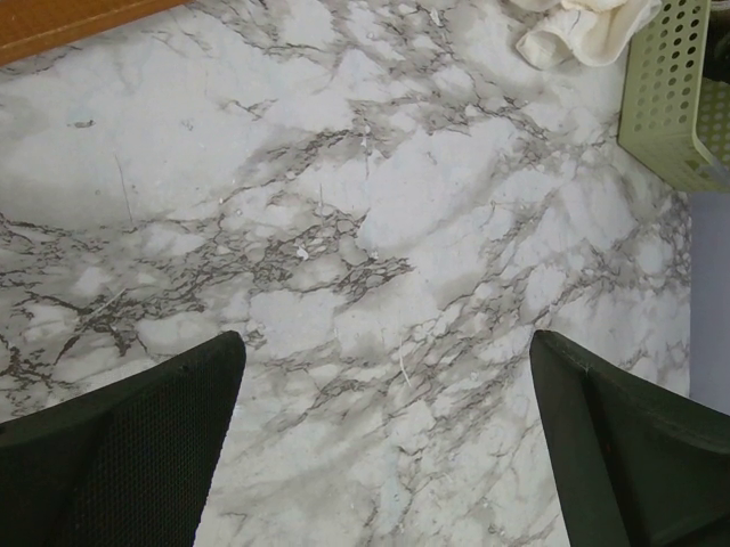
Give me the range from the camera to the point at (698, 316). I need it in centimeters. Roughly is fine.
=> Its depth is about 72 cm.
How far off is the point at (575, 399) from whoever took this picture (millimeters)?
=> Somewhere near 108 mm.
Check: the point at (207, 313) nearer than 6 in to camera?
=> no
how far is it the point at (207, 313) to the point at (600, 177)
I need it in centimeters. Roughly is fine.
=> Somewhere around 44 cm.
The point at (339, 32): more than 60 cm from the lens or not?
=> no
